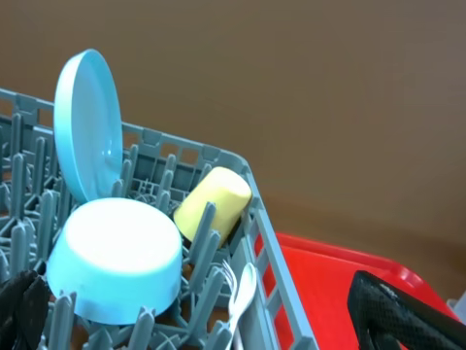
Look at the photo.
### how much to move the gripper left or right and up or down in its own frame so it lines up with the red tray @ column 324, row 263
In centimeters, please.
Move the gripper 19.0 cm to the right and 25.5 cm down.

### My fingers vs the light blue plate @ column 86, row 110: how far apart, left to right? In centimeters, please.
13.6 cm to the left, more or less.

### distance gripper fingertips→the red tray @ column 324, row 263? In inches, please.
17.1 in.

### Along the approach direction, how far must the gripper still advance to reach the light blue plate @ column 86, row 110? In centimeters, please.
Close to 30.6 cm.

